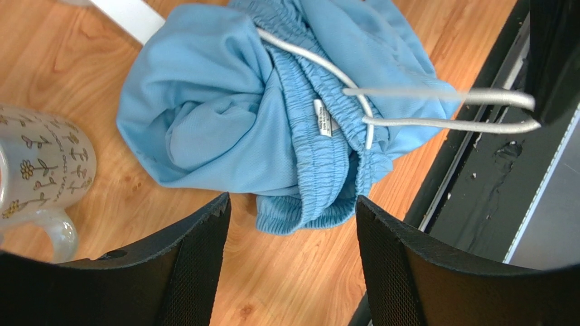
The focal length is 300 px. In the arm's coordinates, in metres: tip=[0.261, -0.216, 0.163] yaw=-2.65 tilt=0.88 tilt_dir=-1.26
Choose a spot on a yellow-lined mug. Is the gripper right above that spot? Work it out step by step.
Yellow-lined mug: pixel (47, 152)
Where the gripper would land: (267, 186)
Offset right in the picture ≈ -0.145 m
Offset up in the picture ≈ 0.026 m
Picture right, in the arm's axes = (cos(yaw), sin(yaw)) = (cos(-2.65), sin(-2.65)) = (-0.882, -0.472)
Picture up, in the arm's axes = (-sin(yaw), cos(yaw)) = (0.472, -0.882)
Move = offset right * picture right + offset up * picture up = -0.145 * (-0.882, -0.472) + 0.026 * (0.472, -0.882) = (0.140, 0.046) m
Goal = tip + move = (0.261, -0.216) + (0.140, 0.046) = (0.401, -0.170) m
Distance to move = sqrt(0.140^2 + 0.046^2) = 0.147 m
Lined up (within 0.02 m)? 0.147 >= 0.02, so no
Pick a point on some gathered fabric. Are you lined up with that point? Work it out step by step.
Gathered fabric: pixel (218, 125)
Where the gripper would land: (267, 186)
Offset right in the picture ≈ -0.039 m
Offset up in the picture ≈ 0.047 m
Picture right, in the arm's axes = (cos(yaw), sin(yaw)) = (cos(-2.65), sin(-2.65)) = (-0.882, -0.472)
Picture up, in the arm's axes = (-sin(yaw), cos(yaw)) = (0.472, -0.882)
Move = offset right * picture right + offset up * picture up = -0.039 * (-0.882, -0.472) + 0.047 * (0.472, -0.882) = (0.057, -0.023) m
Goal = tip + move = (0.261, -0.216) + (0.057, -0.023) = (0.318, -0.239) m
Distance to move = sqrt(0.057^2 + (-0.023)^2) = 0.061 m
Lined up (within 0.02 m)? 0.061 >= 0.02, so no
